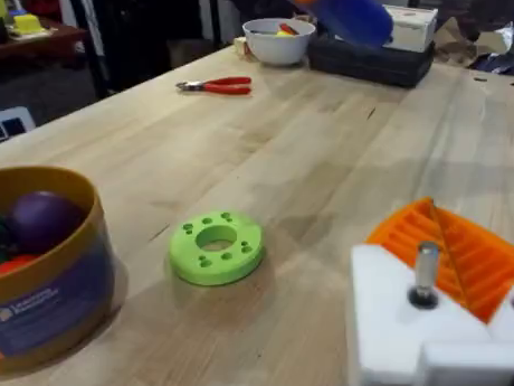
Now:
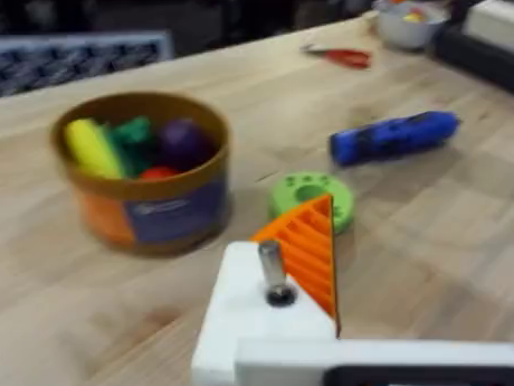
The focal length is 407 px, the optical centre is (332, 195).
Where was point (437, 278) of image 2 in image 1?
hidden
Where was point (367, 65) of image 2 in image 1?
[248, 90]
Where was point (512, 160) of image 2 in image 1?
[407, 147]
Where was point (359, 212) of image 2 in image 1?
[270, 239]
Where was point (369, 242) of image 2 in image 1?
[288, 267]
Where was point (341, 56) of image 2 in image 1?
[221, 86]
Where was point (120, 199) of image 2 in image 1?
out of view
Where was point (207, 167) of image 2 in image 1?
[75, 238]
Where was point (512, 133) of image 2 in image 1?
[401, 122]
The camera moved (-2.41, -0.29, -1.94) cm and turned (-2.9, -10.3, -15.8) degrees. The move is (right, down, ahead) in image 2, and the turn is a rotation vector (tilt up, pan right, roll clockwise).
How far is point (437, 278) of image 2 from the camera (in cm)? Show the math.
Match in image 1: hidden, so can't triangulate
Depth ≈ 39.7 cm
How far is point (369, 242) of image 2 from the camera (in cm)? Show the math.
Match in image 1: (288, 267)
Lens distortion: small
Corrected for the turn = (288, 267) rotated by (2.9, 10.3, 15.8) degrees = (346, 241)
Parallax in x = 346 − 369 = -23 px
Pixels from centre = 346 − 332 = 14 px
Depth = (focal length × move right − pixels from centre × move ahead) ÷ parallax = (407 × (-2.41) − 14 × (-1.94)) ÷ (-23) = (-980.87 − (-27.16)) ÷ (-23) = -953.71 ÷ (-23) = 41.5 cm
